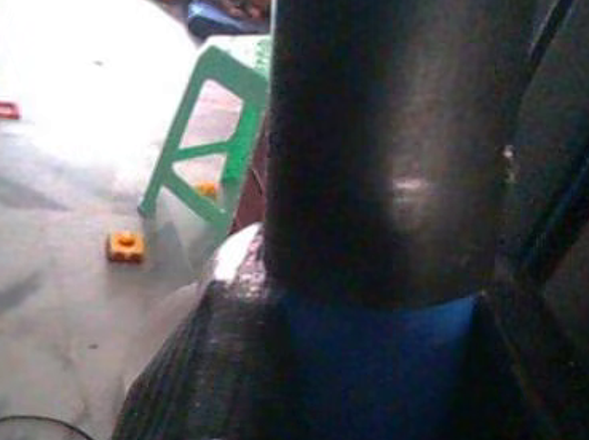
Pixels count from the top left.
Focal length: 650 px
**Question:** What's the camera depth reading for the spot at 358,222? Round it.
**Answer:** Depth: 6 centimeters.

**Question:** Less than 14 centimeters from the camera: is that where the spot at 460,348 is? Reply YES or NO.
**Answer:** YES

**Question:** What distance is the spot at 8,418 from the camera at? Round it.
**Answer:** Roughly 93 centimeters from the viewpoint.

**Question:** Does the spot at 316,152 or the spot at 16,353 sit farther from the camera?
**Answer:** The spot at 16,353 is further away.

